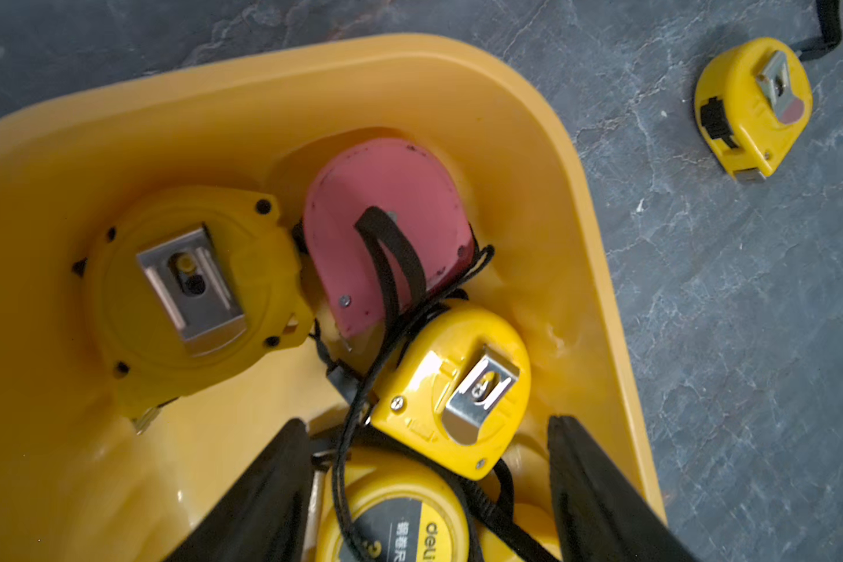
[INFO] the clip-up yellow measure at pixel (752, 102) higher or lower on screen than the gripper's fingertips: higher
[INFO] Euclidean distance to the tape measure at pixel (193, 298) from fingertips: 7.6cm
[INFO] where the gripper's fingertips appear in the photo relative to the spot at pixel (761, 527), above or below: above
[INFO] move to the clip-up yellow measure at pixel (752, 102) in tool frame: right: 16.2cm; up: 5.2cm; forward: 13.4cm
